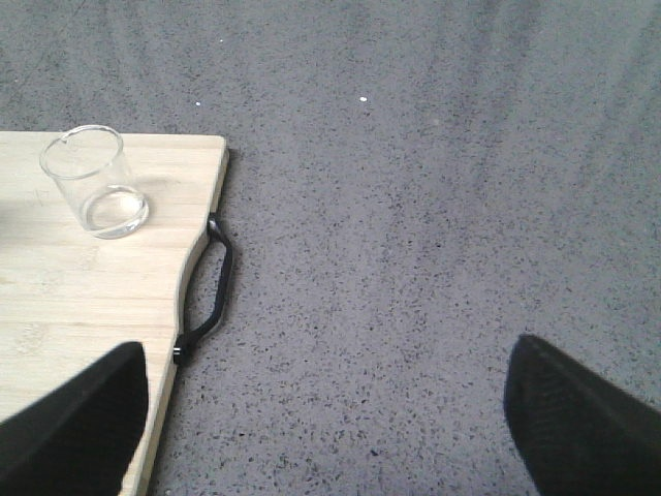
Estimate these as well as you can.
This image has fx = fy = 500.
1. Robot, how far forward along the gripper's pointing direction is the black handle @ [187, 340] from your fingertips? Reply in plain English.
Along where the gripper points, the separation between its tips and the black handle @ [187, 340] is 16.2 centimetres.
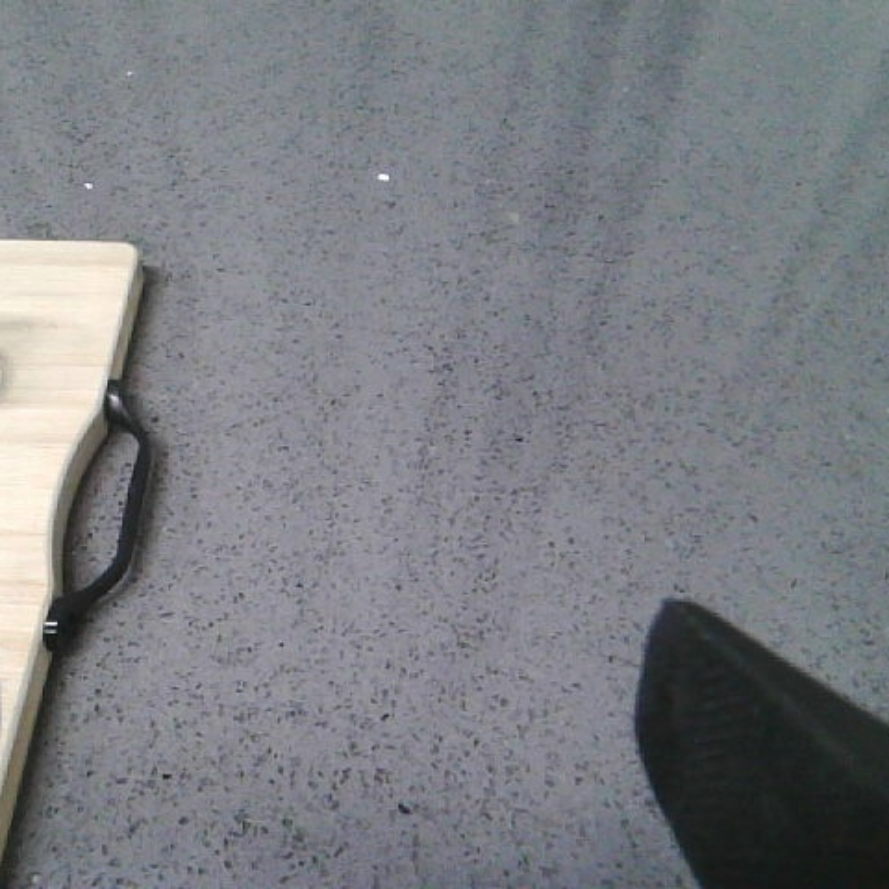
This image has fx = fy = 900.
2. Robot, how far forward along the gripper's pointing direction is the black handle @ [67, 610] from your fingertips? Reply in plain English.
Along where the gripper points, the separation between its tips and the black handle @ [67, 610] is 16.2 centimetres.
